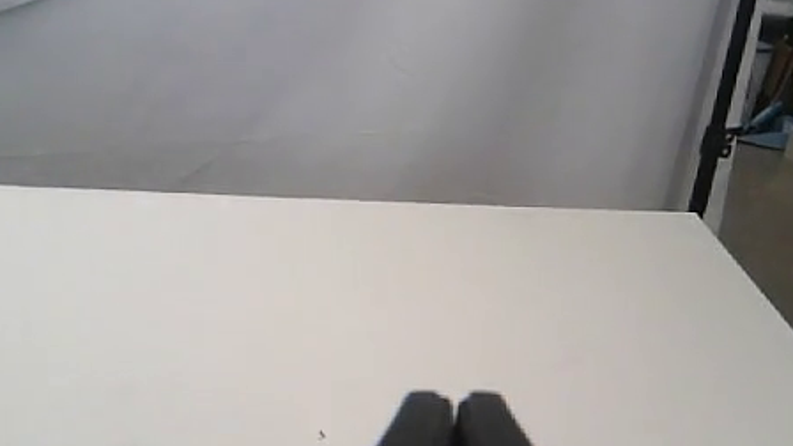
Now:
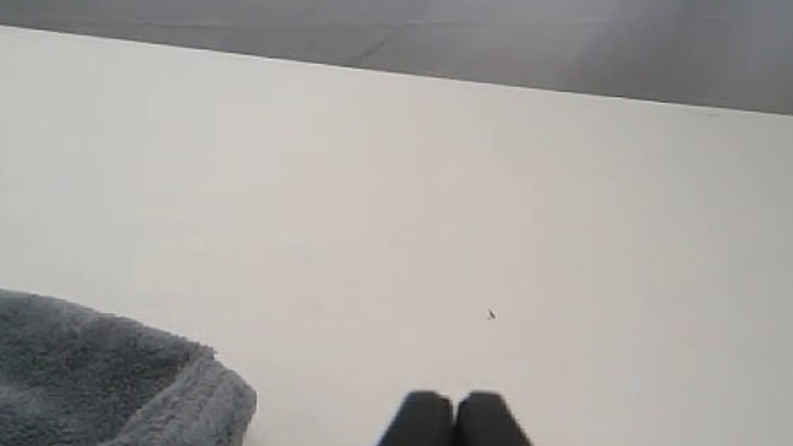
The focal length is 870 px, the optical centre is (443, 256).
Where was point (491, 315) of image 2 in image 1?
[322, 436]
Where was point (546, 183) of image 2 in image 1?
[374, 293]
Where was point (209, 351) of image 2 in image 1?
out of view
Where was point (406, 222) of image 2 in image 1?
[233, 347]
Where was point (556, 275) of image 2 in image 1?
[387, 386]
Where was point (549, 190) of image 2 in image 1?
[377, 300]
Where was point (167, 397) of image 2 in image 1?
out of view
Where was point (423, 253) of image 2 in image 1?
[252, 378]
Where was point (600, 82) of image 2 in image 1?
[432, 184]
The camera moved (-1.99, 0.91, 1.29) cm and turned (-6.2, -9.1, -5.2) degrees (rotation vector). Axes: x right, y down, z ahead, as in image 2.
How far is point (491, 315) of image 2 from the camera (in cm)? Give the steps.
In image 1: (322, 436)
Lens distortion: small
With the camera's turn undone = (322, 436) rotated by (6.2, 9.1, 5.2) degrees = (451, 333)
Parallax in x = 451 - 491 = -40 px
Pixels from centre = 451 - 443 = 8 px
Depth = (focal length * move right - pixels from centre * move ahead) / parallax = (870 * (-1.99) - 8 * 1.29) / (-40) = (-1731.3 - 10.32) / (-40) = -1741.62 / (-40) = 43.5 cm
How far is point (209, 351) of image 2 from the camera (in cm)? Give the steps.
In image 1: out of view, so can't triangulate
Estimated depth ~ 33.4 cm
